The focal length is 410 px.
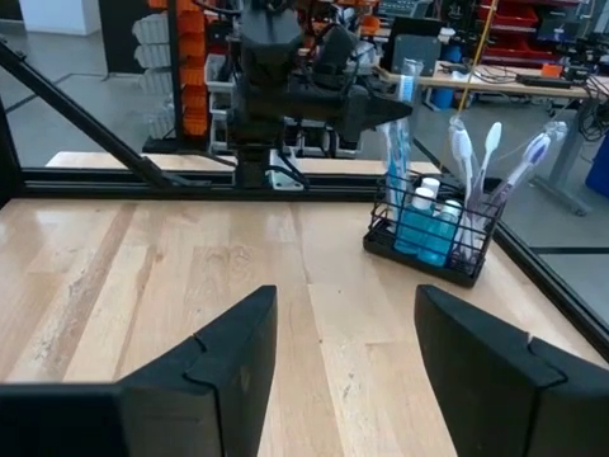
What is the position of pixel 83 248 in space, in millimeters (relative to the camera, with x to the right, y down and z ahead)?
(-285, 25, 522)

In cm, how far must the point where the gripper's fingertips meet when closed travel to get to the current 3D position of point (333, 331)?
33.6

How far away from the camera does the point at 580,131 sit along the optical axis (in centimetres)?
276.8

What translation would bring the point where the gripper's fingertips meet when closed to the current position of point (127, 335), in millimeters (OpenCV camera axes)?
(-188, 88, 296)

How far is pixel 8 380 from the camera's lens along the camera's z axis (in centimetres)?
35.1

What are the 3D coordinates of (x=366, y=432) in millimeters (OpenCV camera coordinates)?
(51, 170, 337)

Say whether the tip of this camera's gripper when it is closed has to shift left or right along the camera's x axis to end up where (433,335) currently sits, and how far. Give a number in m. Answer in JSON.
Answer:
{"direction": "right", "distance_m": 0.018}

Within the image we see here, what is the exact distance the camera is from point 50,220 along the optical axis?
0.570m

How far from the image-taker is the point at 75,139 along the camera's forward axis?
2858 millimetres

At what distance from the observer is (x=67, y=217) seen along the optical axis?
0.580m

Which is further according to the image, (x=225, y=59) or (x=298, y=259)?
(x=225, y=59)

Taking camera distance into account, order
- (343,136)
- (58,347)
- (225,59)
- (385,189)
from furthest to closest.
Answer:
(225,59), (385,189), (343,136), (58,347)

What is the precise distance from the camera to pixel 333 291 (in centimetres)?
48.9

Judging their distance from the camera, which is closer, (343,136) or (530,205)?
(343,136)

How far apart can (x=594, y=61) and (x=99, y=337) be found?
379.1 centimetres

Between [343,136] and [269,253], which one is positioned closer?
[343,136]

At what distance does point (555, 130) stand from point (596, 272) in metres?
2.144

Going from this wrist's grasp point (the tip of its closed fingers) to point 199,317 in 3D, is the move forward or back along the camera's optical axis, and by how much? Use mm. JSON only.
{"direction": "forward", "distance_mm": 326}

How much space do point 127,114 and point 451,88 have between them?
7.943ft

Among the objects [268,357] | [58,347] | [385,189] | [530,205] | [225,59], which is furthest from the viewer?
[530,205]

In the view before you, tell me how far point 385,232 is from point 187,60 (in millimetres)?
2325

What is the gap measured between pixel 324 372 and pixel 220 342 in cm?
33.8

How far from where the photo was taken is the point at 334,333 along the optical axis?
43.0 cm

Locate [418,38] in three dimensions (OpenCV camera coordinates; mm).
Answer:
(600, -1002, 2138)

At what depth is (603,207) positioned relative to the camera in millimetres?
2851

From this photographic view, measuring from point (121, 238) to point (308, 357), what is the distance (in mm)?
314

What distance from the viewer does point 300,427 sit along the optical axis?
0.337 meters
